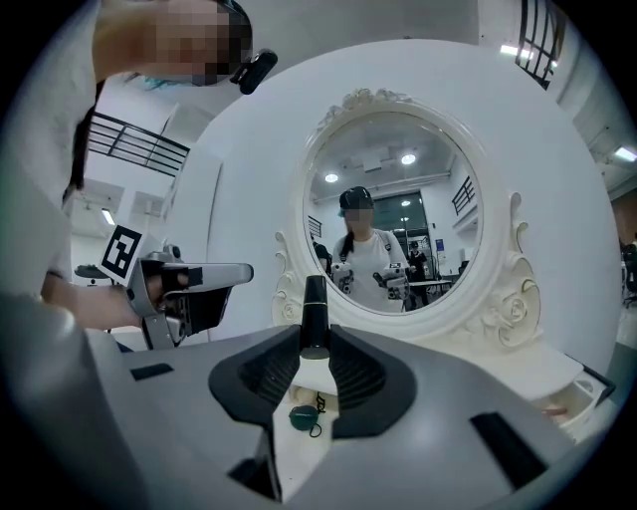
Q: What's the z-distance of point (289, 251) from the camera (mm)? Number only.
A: 411
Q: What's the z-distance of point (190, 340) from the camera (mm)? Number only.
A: 644
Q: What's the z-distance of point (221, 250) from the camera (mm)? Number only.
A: 713
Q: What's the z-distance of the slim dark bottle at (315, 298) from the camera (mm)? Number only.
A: 121
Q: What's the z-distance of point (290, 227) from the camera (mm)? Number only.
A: 424
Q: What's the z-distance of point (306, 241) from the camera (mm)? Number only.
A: 417
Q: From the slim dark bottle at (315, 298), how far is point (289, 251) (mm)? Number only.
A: 303
